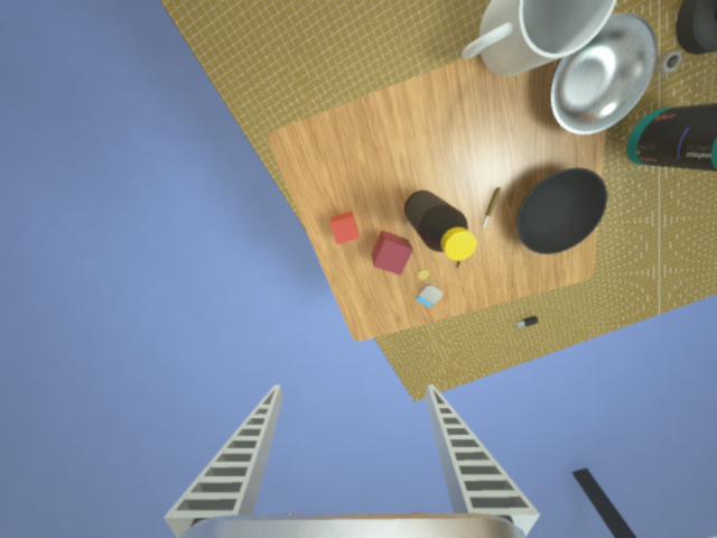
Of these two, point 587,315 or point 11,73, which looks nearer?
point 587,315

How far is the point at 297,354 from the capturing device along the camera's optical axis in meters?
1.40

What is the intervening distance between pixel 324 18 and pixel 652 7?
37.4 cm

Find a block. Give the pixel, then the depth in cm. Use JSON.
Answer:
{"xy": [344, 228], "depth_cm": 37.1}

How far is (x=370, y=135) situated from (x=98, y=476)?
2875mm

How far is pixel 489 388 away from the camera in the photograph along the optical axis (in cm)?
155.5

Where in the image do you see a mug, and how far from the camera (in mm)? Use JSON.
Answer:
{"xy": [541, 26], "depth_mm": 302}

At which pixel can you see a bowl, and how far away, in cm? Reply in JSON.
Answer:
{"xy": [561, 211], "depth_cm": 39.9}

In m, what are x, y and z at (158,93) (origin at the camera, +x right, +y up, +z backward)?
(-0.666, 0.584, -0.880)

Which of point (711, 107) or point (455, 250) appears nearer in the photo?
point (455, 250)

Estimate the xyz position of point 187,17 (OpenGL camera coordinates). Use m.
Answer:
(-0.190, 0.280, -0.294)

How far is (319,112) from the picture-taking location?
0.34m

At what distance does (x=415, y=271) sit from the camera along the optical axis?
442 millimetres

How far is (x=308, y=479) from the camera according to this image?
1.93m

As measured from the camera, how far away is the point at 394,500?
82.64 inches

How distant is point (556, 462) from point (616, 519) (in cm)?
38.0

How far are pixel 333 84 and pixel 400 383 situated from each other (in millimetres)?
1511

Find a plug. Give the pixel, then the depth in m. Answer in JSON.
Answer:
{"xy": [429, 295], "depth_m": 0.454}

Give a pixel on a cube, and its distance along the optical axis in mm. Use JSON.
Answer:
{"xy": [391, 252], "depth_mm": 378}

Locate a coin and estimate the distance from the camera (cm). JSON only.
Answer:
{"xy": [424, 274], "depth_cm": 44.2}

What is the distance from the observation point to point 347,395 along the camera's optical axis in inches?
60.93

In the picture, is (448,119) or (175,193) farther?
(175,193)

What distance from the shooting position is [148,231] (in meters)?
1.08
